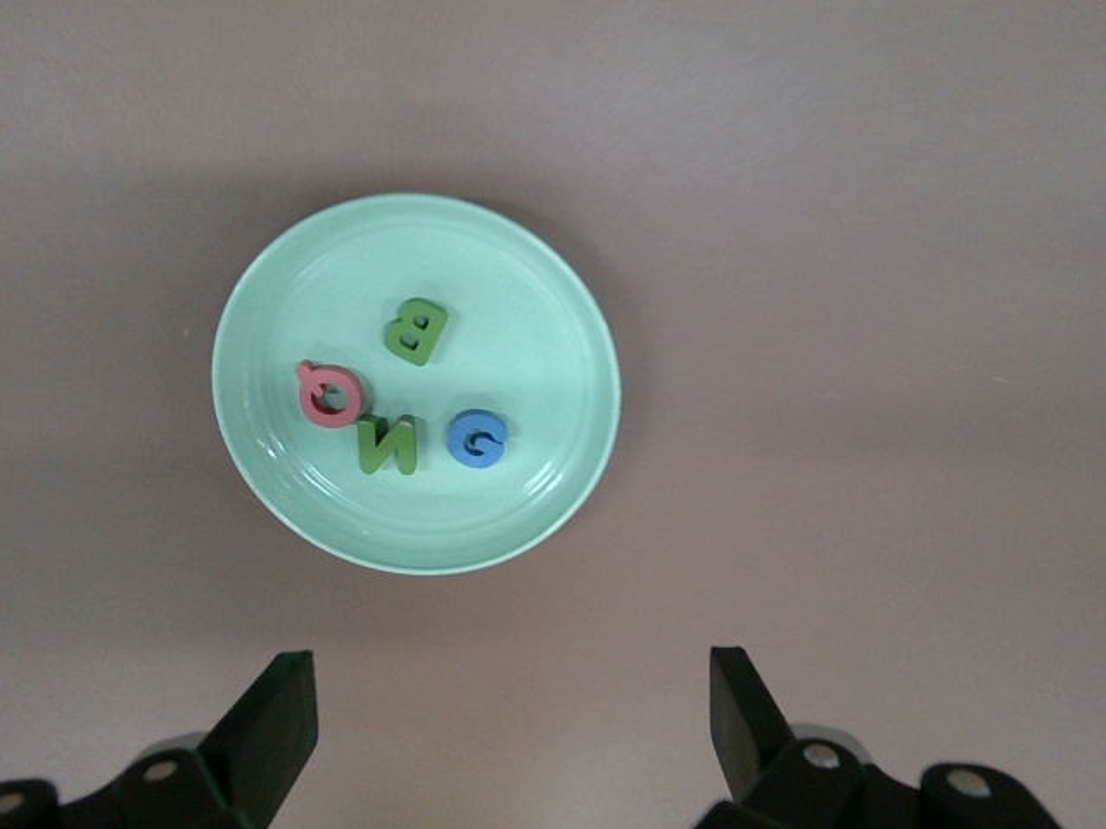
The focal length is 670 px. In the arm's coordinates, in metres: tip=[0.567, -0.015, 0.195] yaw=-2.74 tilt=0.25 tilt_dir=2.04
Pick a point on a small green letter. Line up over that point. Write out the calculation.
Small green letter: pixel (412, 335)
Spot straight below the gripper: (525, 396)
Gap right in the picture ≈ -0.056 m
Gap up in the picture ≈ 0.034 m
Picture right, in the arm's axes = (cos(yaw), sin(yaw)) = (cos(-2.74), sin(-2.74)) = (-0.920, -0.391)
Picture up, in the arm's axes = (-sin(yaw), cos(yaw)) = (0.391, -0.920)
Move = gap right * picture right + gap up * picture up = -0.056 * (-0.920, -0.391) + 0.034 * (0.391, -0.920) = (0.065, -0.009) m
Target = tip + move = (0.567, -0.015) + (0.065, -0.009) = (0.632, -0.024) m
Distance to move = sqrt(0.065^2 + (-0.009)^2) = 0.066 m
Lined up to begin with (within 0.02 m)? 0.066 >= 0.02, so no
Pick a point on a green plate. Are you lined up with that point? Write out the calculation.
Green plate: pixel (524, 353)
Spot straight below the gripper: (525, 396)
Gap right in the picture ≈ 0.000 m
Gap up in the picture ≈ 0.023 m
Picture right, in the arm's axes = (cos(yaw), sin(yaw)) = (cos(-2.74), sin(-2.74)) = (-0.920, -0.391)
Picture up, in the arm's axes = (-sin(yaw), cos(yaw)) = (0.391, -0.920)
Move = gap right * picture right + gap up * picture up = 0.000 * (-0.920, -0.391) + 0.023 * (0.391, -0.920) = (0.009, -0.021) m
Target = tip + move = (0.567, -0.015) + (0.009, -0.021) = (0.576, -0.036) m
Distance to move = sqrt(0.009^2 + (-0.021)^2) = 0.023 m
Lined up (within 0.02 m)? 0.023 >= 0.02, so no
